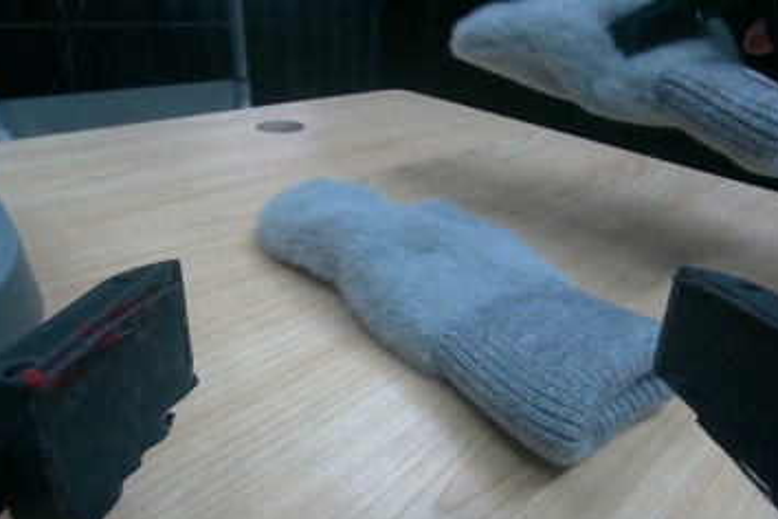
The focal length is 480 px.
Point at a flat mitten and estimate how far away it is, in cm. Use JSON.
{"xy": [462, 306], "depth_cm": 19.0}
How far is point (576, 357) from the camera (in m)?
0.15
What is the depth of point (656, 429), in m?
0.17
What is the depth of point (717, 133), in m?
0.21
